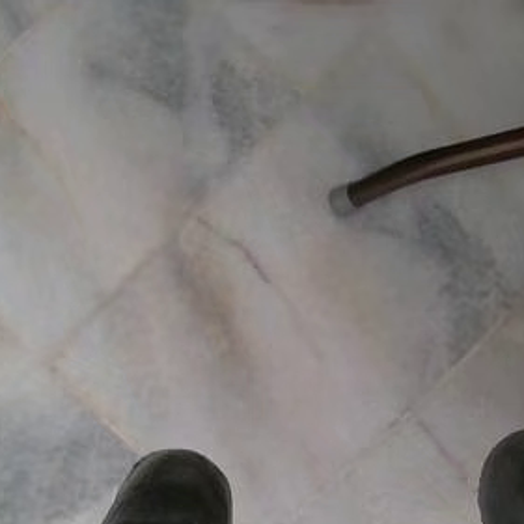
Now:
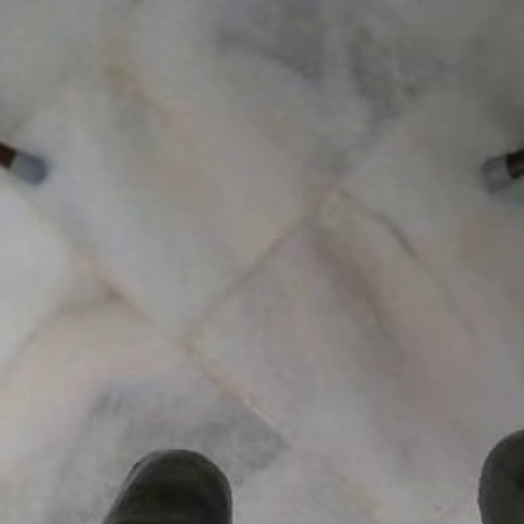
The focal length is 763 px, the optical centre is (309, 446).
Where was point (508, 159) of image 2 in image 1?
[351, 186]
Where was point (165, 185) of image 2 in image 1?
[34, 212]
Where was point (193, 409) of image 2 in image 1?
[54, 427]
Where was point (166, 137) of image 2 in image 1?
[37, 165]
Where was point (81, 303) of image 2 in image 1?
out of view
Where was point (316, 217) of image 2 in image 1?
[174, 243]
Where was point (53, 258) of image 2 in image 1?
out of view
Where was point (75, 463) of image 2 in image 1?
out of view
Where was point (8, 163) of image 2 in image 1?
out of view
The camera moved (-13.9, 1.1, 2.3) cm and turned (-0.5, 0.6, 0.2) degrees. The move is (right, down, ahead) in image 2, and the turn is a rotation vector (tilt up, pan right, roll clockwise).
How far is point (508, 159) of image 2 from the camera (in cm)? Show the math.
Same point in image 1: (351, 186)
Lens distortion: small
With the camera's turn undone = (351, 186) rotated by (0.5, -0.6, -0.2) degrees = (342, 179)
Shift in x = 342 − 508 = -166 px
Pixels from centre = 342 − 309 = 33 px
Depth = (focal length × move right − pixels from centre × move ahead) / shift = (763 × (-13.9) − 33 × 2.3) / (-166) = (-10605.7 − 75.9) / (-166) = -10681.6 / (-166) = 64.3 cm
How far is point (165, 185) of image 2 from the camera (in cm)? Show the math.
Same point in image 1: (34, 212)
Lens distortion: small
With the camera's turn undone = (34, 212) rotated by (0.5, -0.6, -0.2) degrees = (23, 205)
Shift in x = 23 − 165 = -142 px
Pixels from centre = 23 − 309 = -286 px
Depth = (focal length × move right − pixels from centre × move ahead) / shift = (763 × (-13.9) − (-286) × 2.3) / (-142) = (-10605.7 − (-657.8)) / (-142) = -9947.9 / (-142) = 70.1 cm
